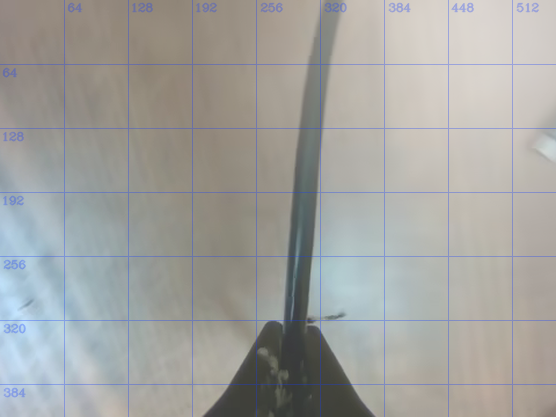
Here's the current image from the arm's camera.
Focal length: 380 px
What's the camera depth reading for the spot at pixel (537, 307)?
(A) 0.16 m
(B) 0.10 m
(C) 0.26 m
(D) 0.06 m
A
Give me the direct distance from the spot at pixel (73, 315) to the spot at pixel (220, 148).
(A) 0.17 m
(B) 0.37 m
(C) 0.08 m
C
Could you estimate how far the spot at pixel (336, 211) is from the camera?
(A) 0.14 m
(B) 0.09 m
A
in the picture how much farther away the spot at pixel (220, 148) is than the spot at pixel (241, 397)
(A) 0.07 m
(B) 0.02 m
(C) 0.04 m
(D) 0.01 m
A
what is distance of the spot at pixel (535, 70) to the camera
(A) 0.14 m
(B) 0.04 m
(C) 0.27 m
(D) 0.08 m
A
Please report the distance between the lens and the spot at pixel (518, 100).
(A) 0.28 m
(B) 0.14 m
B
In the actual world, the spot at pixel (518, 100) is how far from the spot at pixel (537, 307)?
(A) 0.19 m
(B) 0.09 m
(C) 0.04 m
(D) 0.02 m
B
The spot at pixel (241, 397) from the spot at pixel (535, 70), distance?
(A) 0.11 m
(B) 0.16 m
B
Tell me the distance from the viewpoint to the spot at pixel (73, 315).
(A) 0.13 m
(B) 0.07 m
A
